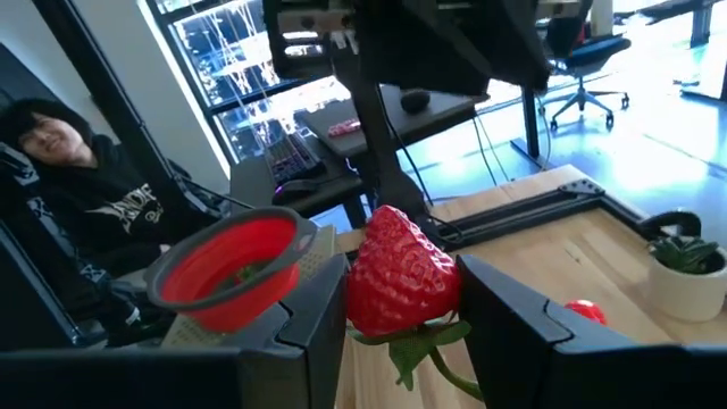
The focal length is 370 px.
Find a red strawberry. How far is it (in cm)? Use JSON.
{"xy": [404, 276], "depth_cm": 9.1}
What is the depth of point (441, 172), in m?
2.914
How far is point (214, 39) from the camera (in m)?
3.261
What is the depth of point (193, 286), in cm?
48.9
